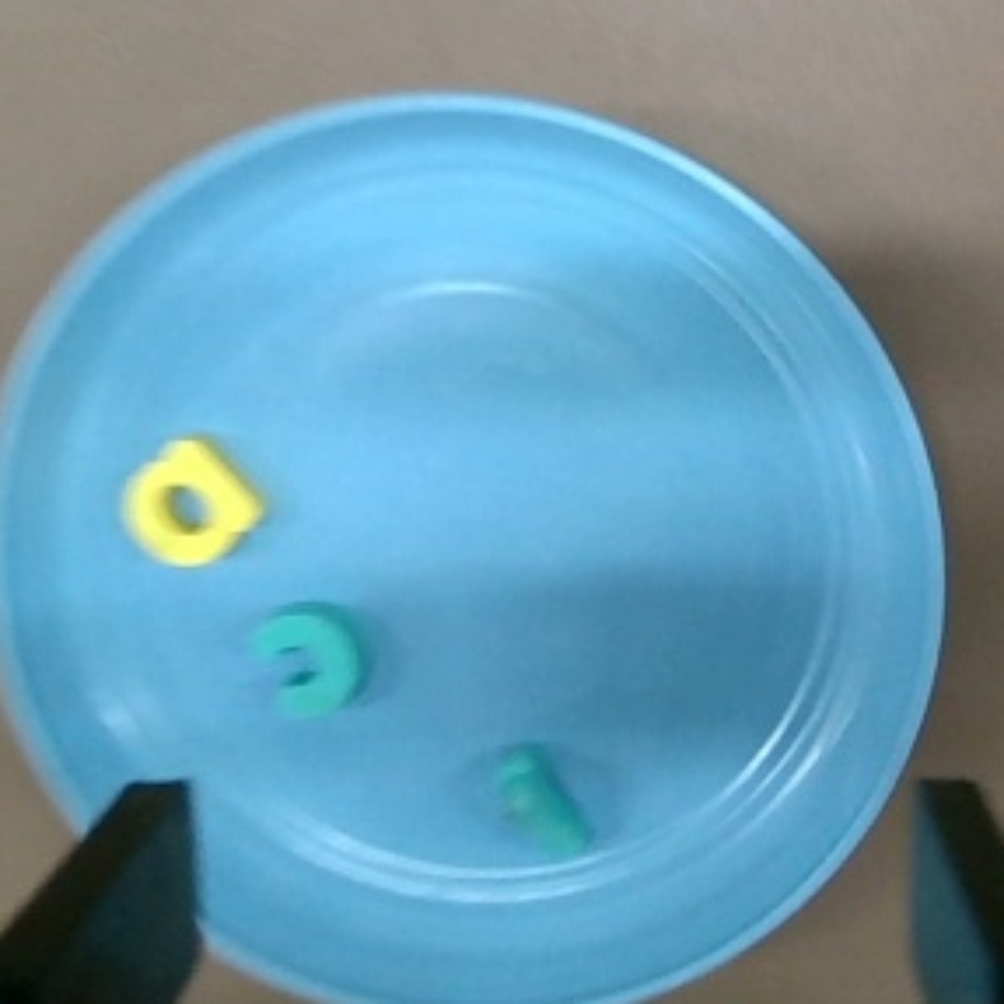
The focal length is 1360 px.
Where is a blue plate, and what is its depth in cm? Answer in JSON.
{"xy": [561, 334], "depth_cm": 28.6}
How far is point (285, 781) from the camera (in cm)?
30.1
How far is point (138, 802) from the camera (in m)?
0.14
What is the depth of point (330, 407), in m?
0.29
